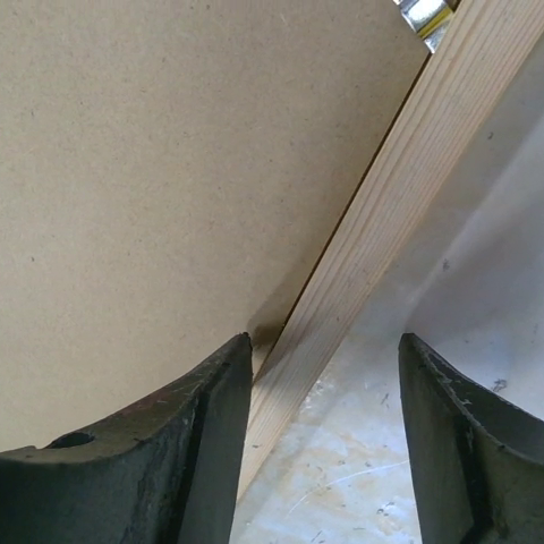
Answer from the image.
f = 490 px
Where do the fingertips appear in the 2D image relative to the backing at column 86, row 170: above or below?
Below
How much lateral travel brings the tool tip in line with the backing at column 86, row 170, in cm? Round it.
Left: 7 centimetres
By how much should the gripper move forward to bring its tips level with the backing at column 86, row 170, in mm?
31 millimetres
